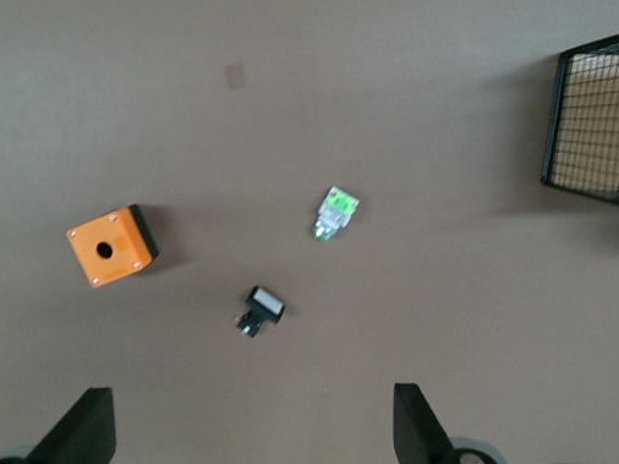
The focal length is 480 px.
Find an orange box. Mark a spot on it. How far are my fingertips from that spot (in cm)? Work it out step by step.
Where the fingertips would meet: at (256, 396), depth ~ 16.4 cm
Orange box: at (113, 245), depth ~ 56.9 cm
Ahead = object depth - fingertip depth = 56.9 - 16.4 = 40.5 cm
Right of the fingertips ~ -19.8 cm
Down from the fingertips ~ -2.8 cm
Straight-line distance = sqrt(ahead**2 + right**2 + down**2) = sqrt(40.5**2 + (-19.8)**2 + (-2.8)**2) = 45.2 cm
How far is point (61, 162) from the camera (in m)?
0.62
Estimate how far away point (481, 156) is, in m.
0.58
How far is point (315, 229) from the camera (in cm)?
59.0
